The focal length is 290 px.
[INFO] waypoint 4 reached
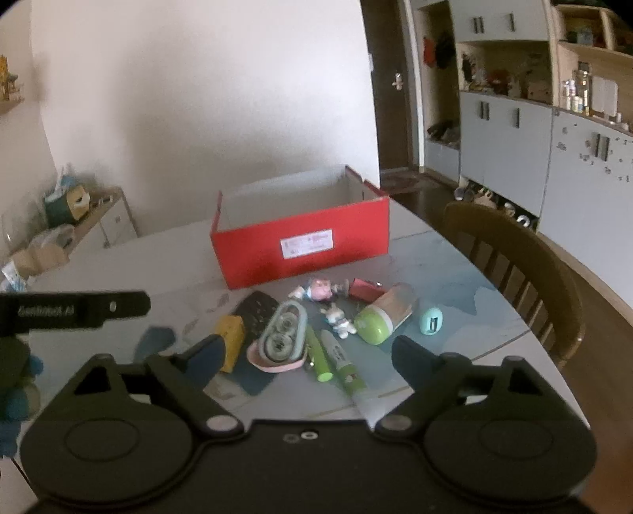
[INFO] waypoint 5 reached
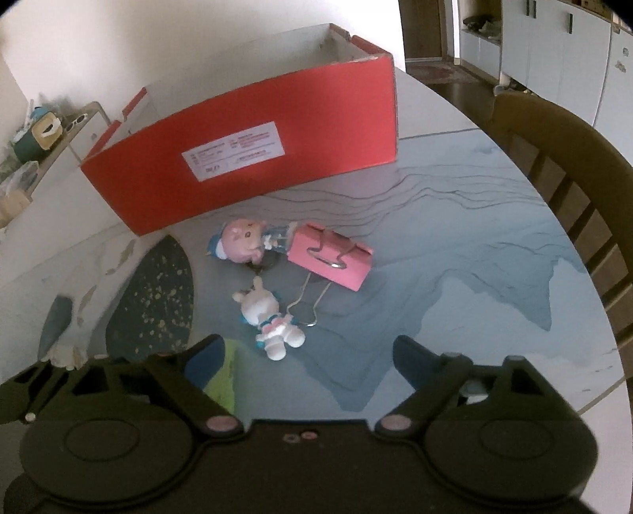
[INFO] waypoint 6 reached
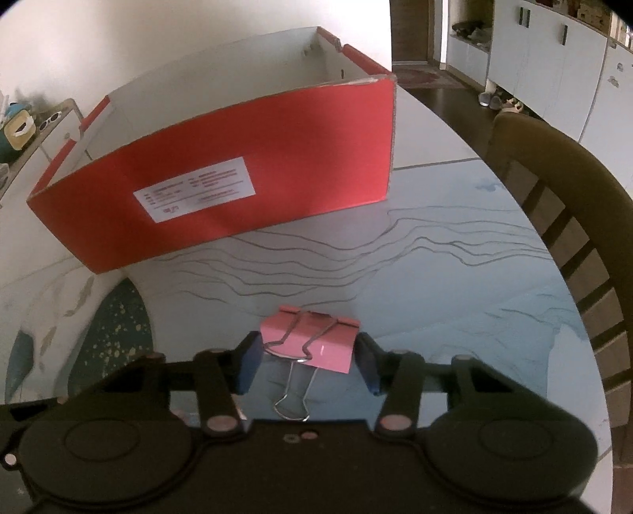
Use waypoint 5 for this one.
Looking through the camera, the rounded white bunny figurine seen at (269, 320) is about seven inches away.
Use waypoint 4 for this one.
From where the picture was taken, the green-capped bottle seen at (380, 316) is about thirteen inches away.
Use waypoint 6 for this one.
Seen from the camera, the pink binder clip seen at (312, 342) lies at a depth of five inches.
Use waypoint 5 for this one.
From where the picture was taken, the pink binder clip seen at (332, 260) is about seven inches away.
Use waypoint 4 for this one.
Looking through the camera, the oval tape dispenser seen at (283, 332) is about thirteen inches away.
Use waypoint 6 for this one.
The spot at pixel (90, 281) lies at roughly nine inches from the camera.
